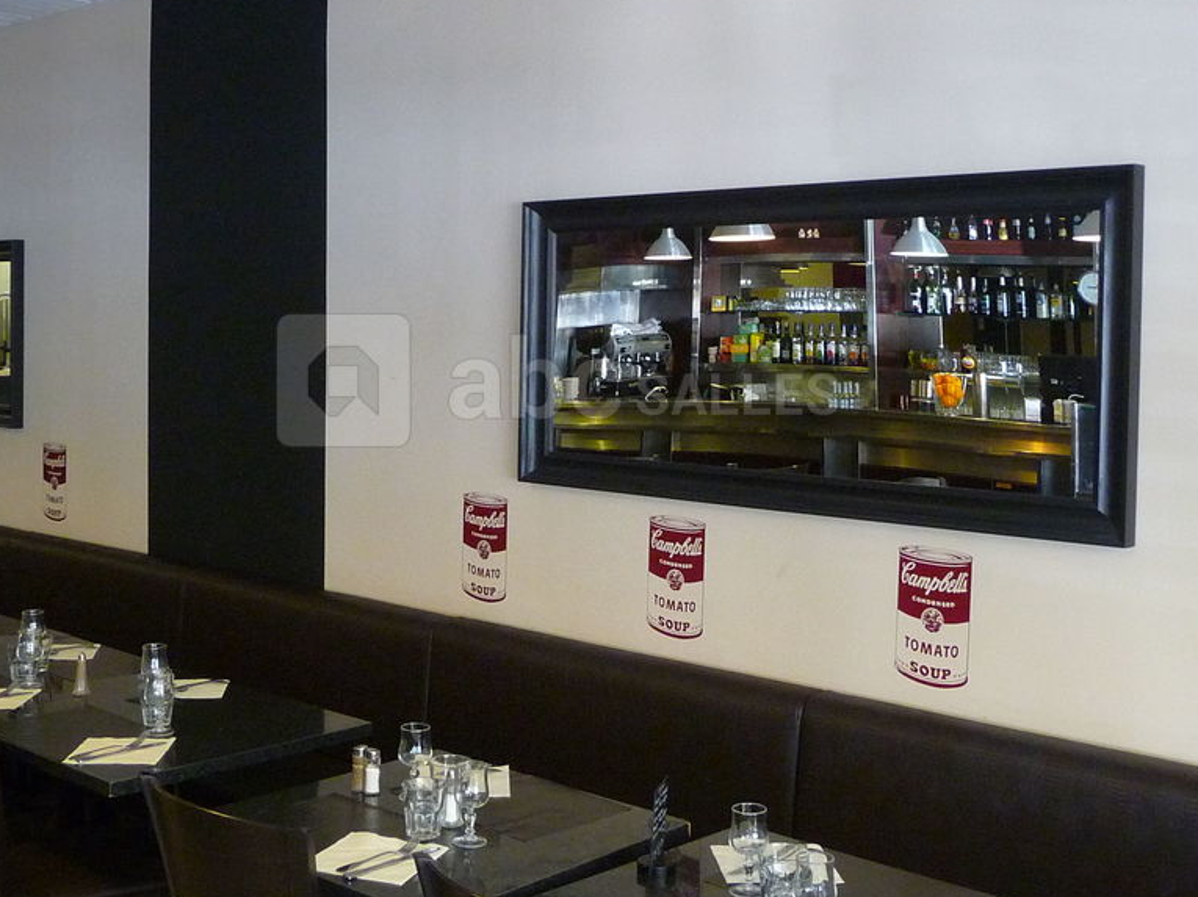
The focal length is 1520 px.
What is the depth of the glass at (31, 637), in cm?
416.6
